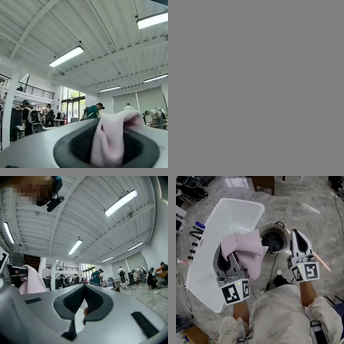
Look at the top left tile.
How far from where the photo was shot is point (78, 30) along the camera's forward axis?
1713mm

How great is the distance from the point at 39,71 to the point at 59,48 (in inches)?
64.15

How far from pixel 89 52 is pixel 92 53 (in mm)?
112

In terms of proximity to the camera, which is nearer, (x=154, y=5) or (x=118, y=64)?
(x=154, y=5)

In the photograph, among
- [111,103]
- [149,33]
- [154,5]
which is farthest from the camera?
[111,103]

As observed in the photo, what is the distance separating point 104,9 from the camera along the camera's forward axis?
118.9cm

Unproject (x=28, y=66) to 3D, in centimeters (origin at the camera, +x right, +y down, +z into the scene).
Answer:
(-209.2, -59.6, 294.6)

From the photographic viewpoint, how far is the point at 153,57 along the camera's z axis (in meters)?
2.282

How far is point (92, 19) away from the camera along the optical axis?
1.417 meters

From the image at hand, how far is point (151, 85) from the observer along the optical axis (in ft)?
13.849

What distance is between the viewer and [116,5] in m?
1.077

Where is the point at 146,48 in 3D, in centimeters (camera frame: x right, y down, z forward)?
(161.6, -94.5, 170.5)

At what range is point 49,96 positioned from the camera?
23.628ft

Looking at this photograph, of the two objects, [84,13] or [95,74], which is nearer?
[84,13]

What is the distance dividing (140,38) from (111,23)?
0.929 m

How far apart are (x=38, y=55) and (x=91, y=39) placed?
5.487ft

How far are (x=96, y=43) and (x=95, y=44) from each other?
0.235ft

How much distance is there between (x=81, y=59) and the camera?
8.858 feet

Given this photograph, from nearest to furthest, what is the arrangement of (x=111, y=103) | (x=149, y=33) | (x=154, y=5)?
(x=154, y=5) < (x=149, y=33) < (x=111, y=103)

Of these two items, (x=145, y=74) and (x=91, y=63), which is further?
(x=145, y=74)

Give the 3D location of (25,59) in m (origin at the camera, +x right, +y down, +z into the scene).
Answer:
(-2.124, -0.821, 2.769)

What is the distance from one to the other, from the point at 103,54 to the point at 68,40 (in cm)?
109.9

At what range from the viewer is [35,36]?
73.75 inches
